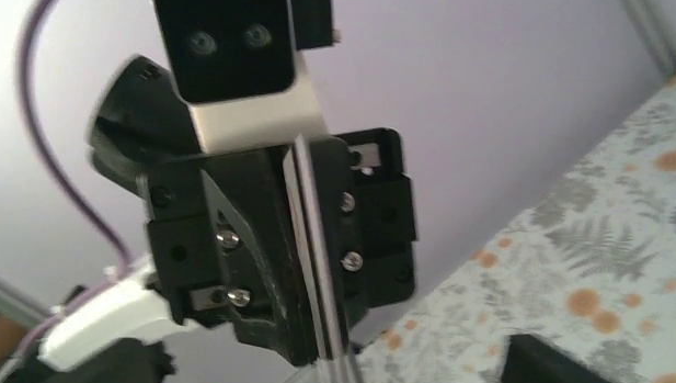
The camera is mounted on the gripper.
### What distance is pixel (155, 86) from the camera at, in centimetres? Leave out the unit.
23.2

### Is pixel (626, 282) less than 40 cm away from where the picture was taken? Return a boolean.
false

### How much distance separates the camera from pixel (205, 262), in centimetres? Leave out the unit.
17.6

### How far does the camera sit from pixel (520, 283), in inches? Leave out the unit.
27.2

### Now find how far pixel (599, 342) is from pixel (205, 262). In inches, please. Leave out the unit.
21.4

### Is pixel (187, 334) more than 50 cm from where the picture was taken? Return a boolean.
true

